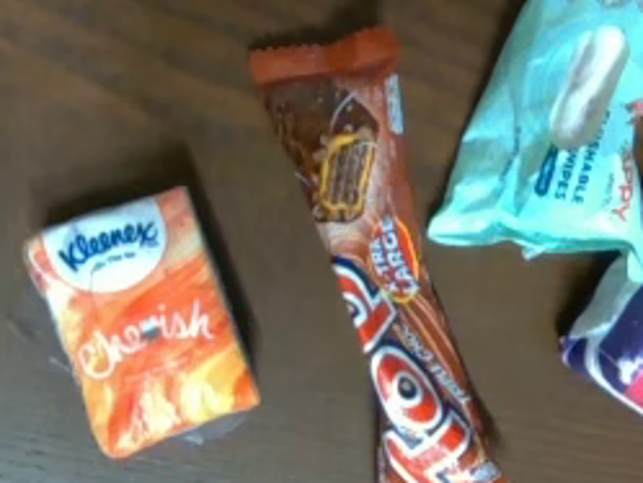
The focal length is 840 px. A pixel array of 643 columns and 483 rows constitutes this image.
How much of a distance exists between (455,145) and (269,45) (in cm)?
7.7

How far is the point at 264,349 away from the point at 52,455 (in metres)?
0.08

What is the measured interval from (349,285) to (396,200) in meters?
0.03

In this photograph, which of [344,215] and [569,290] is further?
[569,290]

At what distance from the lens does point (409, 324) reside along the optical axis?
288 millimetres

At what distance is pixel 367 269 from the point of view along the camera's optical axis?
0.28 m

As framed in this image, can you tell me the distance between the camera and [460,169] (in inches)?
11.98

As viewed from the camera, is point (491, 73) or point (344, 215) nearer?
point (344, 215)

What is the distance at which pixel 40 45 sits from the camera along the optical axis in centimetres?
29.0

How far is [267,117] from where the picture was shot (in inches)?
11.94

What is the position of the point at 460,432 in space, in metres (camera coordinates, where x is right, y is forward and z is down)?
(0.048, 0.280, 0.065)

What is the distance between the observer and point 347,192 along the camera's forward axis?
0.28 metres

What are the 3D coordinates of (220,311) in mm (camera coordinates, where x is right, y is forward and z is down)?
(-31, 268, 22)

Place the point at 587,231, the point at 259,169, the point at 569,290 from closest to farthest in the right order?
1. the point at 587,231
2. the point at 259,169
3. the point at 569,290

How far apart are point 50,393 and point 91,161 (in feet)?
0.26

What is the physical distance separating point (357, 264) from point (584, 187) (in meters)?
0.08

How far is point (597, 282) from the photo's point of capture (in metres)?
0.33

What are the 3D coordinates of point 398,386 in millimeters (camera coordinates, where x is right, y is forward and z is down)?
(26, 276, 48)

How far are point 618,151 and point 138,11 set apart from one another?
16.8cm

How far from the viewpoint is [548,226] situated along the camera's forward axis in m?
0.28

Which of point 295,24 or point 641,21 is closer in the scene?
point 641,21

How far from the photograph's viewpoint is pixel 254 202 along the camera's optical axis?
302 millimetres

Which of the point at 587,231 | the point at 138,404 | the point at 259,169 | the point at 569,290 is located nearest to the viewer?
the point at 138,404
